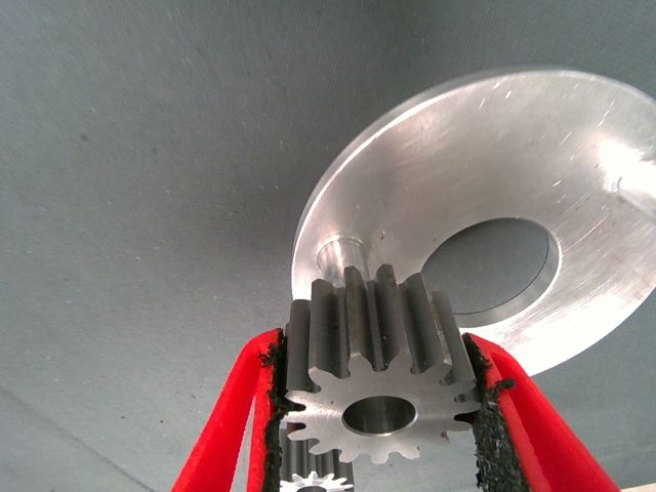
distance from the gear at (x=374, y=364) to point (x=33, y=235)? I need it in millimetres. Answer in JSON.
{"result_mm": 114}
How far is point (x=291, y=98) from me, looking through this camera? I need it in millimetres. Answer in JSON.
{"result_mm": 105}
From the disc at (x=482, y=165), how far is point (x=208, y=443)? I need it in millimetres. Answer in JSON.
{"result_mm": 99}
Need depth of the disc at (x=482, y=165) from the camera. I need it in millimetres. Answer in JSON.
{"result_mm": 115}
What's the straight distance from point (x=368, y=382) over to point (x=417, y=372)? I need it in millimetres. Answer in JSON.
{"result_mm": 9}
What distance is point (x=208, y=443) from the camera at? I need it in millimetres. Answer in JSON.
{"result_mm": 64}
